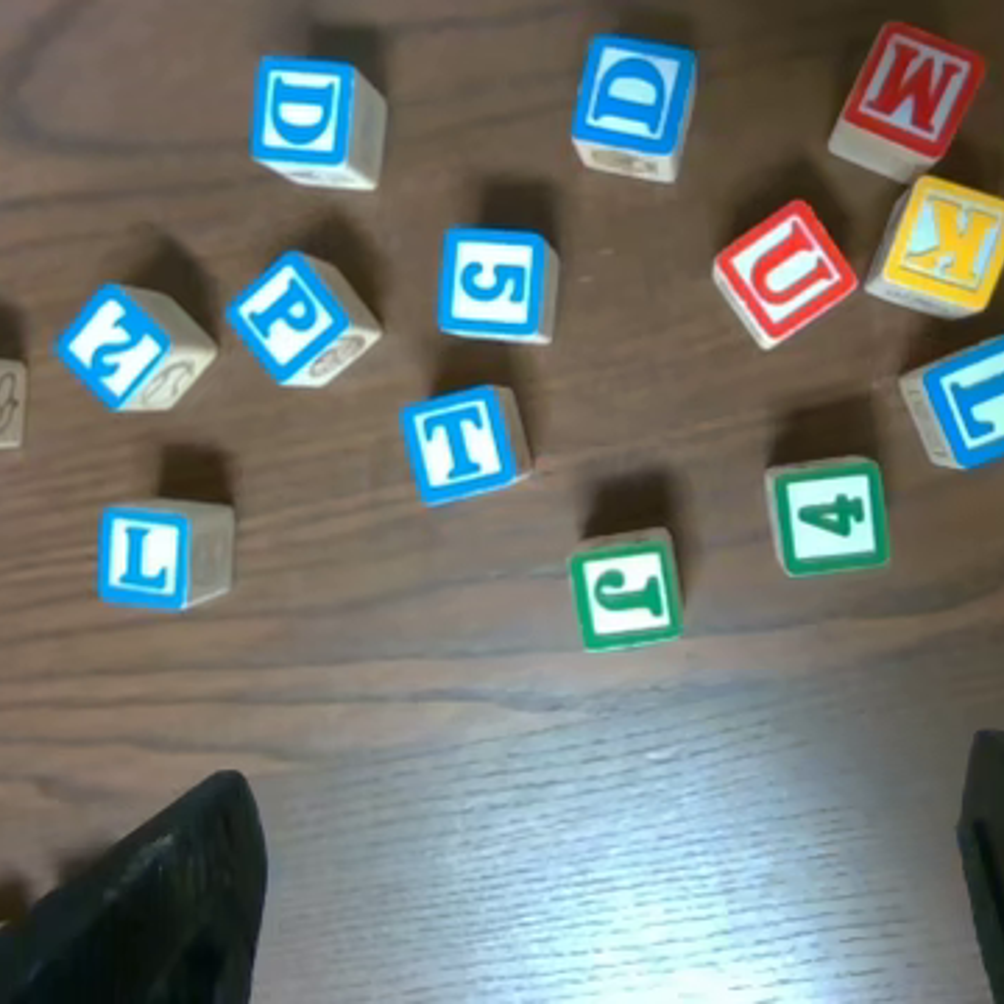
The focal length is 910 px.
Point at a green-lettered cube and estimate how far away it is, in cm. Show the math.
Position in the image: (826, 497)
Endpoints: (821, 460), (835, 571)
Size in the image = √((835 - 821)² + (571 - 460)²) = 112 px
Real size ≈ 3.2 cm
Depth = focal length × real size / size in the image = 910 × 3.2 / 112 = 26.0 cm
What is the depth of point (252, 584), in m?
0.31
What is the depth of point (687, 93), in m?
0.25
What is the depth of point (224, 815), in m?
0.09
